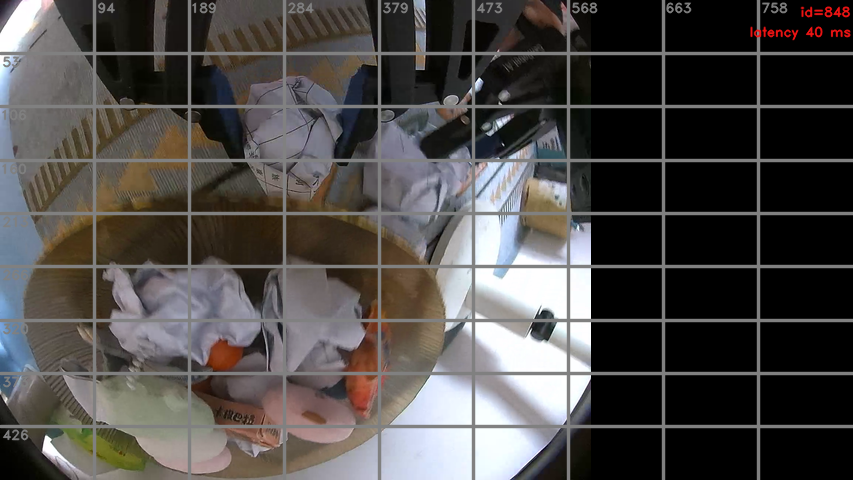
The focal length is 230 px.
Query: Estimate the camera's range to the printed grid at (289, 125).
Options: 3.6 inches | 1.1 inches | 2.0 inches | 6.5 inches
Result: 3.6 inches
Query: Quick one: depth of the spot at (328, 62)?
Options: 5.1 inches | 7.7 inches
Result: 5.1 inches
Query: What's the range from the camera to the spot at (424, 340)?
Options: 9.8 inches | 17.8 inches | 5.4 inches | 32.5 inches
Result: 5.4 inches
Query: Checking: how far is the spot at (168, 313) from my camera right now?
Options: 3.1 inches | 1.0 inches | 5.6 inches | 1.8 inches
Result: 3.1 inches
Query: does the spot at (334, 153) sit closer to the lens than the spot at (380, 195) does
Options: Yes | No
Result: Yes
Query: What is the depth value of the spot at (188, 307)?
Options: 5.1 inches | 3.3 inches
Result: 3.3 inches
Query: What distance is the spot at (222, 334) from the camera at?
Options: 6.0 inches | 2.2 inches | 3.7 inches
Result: 3.7 inches
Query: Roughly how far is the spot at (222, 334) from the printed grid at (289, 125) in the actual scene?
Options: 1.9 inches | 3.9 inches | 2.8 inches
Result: 3.9 inches
